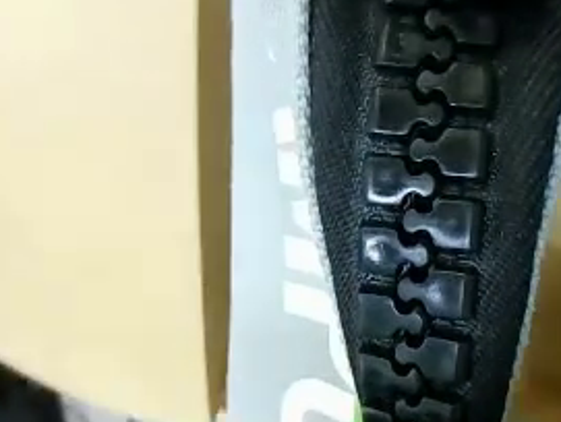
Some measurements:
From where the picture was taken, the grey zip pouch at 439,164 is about 8 centimeters away.
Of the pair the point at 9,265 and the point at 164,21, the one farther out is the point at 9,265.
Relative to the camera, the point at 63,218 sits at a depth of 27 centimeters.
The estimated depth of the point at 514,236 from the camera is 8 centimeters.
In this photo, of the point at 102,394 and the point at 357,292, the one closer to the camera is the point at 357,292.
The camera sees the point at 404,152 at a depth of 8 centimeters.
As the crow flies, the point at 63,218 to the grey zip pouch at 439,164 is 21 centimeters.
